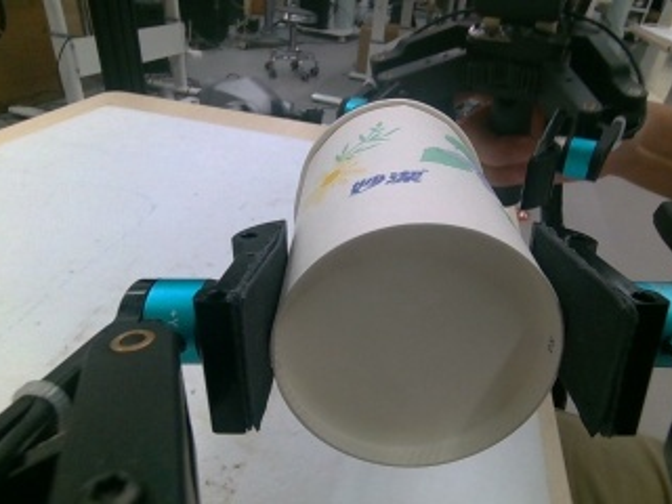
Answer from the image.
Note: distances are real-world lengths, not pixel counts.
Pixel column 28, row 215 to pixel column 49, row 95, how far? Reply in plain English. 248 cm or so.
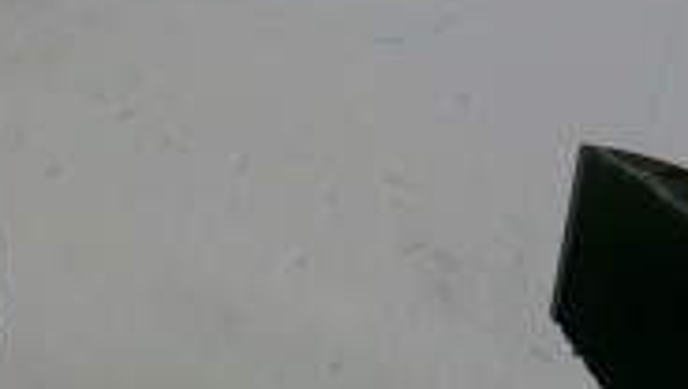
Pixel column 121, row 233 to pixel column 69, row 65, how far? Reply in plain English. 8 cm or so.
